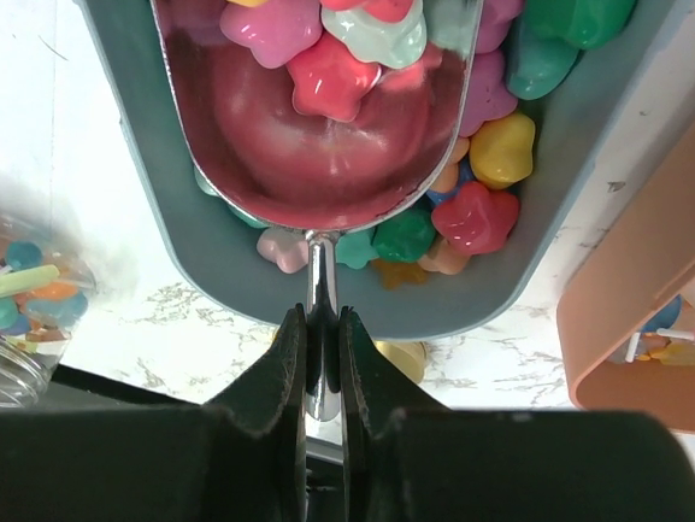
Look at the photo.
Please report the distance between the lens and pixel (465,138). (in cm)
12.4 cm
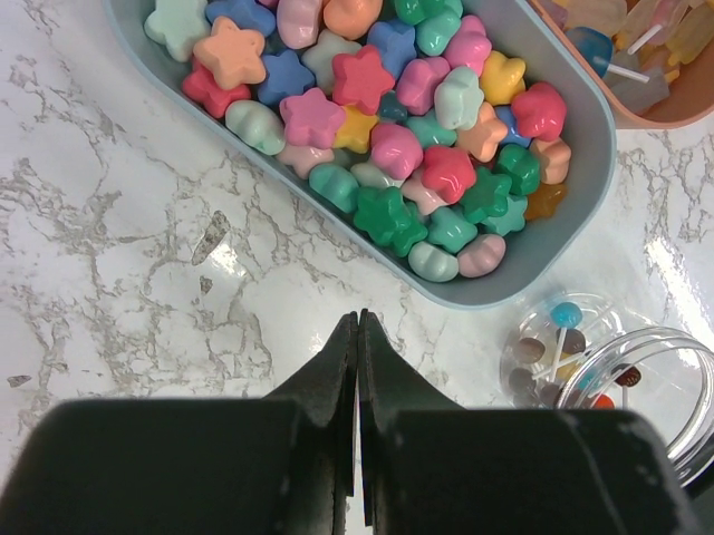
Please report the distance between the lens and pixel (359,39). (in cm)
17.0 cm
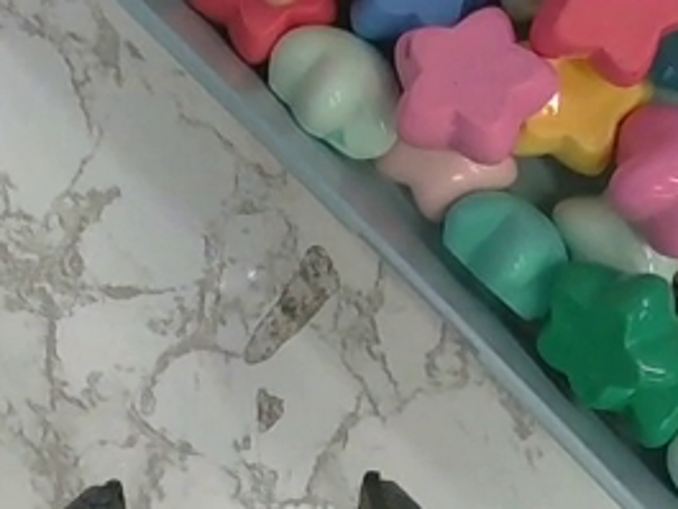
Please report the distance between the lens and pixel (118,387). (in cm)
20.0 cm
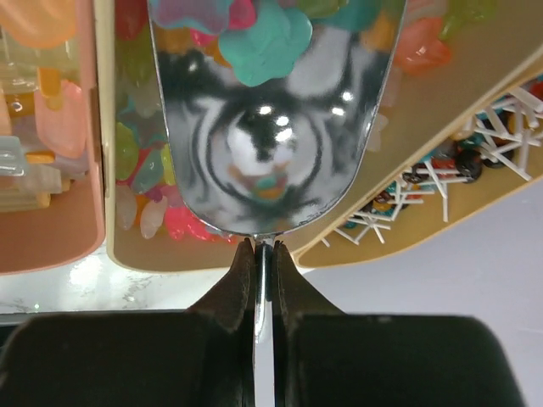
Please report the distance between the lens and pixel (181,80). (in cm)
8.9 cm
